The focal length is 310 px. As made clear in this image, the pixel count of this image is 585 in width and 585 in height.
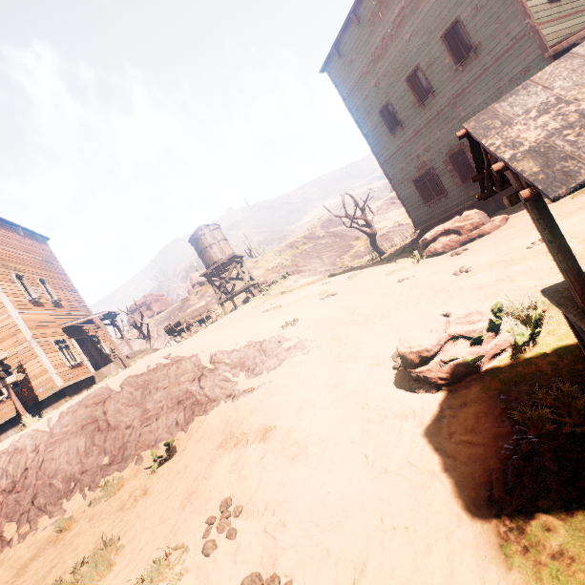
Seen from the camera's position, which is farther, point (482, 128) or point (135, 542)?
point (135, 542)

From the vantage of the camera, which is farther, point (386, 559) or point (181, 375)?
point (181, 375)

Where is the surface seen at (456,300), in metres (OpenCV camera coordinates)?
(3.43, 0.16, 6.30)

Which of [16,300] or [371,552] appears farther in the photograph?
[16,300]

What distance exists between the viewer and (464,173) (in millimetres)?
13544

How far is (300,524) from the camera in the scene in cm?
291

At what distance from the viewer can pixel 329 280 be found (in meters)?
18.1

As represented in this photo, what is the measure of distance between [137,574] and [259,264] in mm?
36880

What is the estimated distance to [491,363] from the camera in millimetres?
3576

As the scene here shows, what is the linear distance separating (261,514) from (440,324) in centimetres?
321

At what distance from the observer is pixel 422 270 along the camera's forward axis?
10145 millimetres

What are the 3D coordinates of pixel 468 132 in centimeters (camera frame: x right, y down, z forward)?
(119, -108, 205)

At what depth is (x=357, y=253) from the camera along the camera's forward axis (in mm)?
34811

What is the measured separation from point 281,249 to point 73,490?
39.1 m

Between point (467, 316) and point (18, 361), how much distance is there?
1806cm

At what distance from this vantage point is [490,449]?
2.51 meters

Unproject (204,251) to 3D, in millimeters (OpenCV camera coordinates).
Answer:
(-6293, -2945, 22163)

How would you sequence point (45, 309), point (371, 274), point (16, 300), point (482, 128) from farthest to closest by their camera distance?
point (45, 309) → point (16, 300) → point (371, 274) → point (482, 128)

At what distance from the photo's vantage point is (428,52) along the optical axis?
12277mm

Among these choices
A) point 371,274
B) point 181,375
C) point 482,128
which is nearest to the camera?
point 482,128

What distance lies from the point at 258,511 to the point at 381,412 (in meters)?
1.88

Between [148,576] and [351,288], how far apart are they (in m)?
10.3

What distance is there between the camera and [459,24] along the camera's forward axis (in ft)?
36.6
